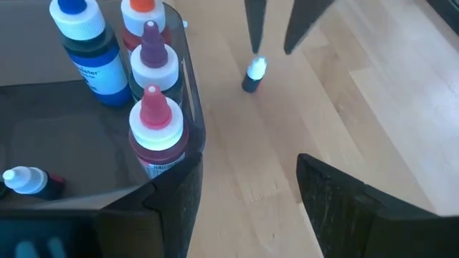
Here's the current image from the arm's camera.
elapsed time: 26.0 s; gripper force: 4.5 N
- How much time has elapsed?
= 26.0 s
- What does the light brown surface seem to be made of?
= Wood or wood laminate
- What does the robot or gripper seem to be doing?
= It seems to be picking up or placing a small bottle on the wooden surface.
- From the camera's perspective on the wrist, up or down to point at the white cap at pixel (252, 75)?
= up
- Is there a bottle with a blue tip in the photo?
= Yes, there is a bottle with a blue tip near the top left.
